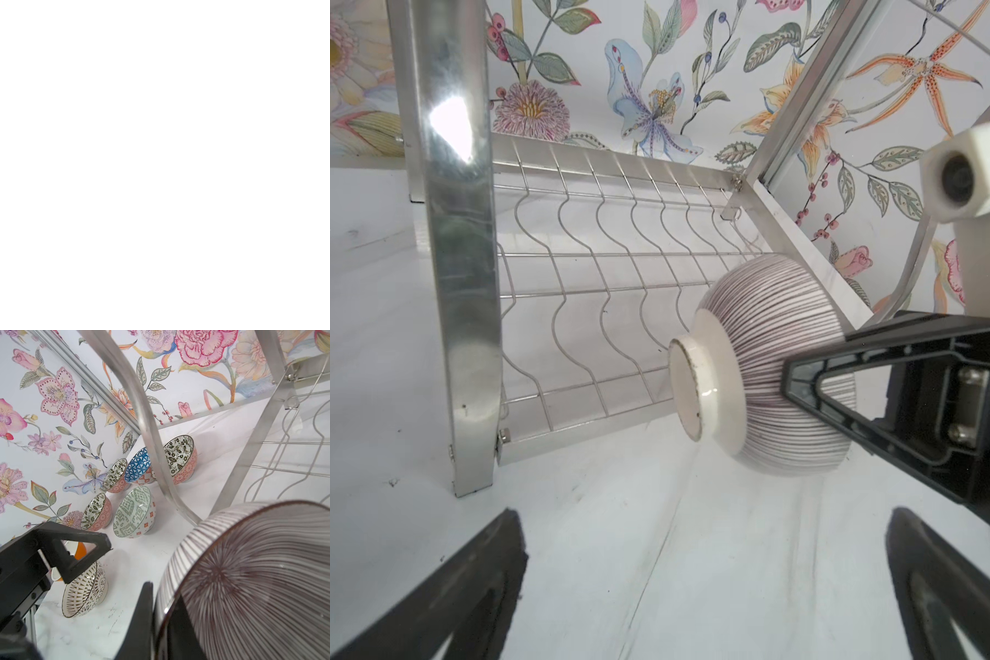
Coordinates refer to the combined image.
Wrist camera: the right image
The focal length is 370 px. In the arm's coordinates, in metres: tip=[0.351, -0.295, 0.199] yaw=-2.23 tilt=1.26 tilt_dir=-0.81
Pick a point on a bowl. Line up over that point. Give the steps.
Bowl: at (767, 365)
Spot straight below the gripper: (565, 628)
Error right in the image ≈ 0.032 m
Error up in the image ≈ 0.064 m
Image right, in the arm's axes = (cos(yaw), sin(yaw)) = (cos(-2.23), sin(-2.23)) = (-0.612, -0.790)
Image up, in the arm's axes = (-sin(yaw), cos(yaw)) = (0.790, -0.612)
Move = error right · image right + error up · image up = 0.032 · (-0.612, -0.790) + 0.064 · (0.790, -0.612) = (0.031, -0.064) m
New position = tip + move = (0.351, -0.295) + (0.031, -0.064) = (0.382, -0.359) m
Distance to move = √(0.031² + (-0.064)²) = 0.071 m
Lined up already (within 0.02 m)? 0.071 ≥ 0.02, so no
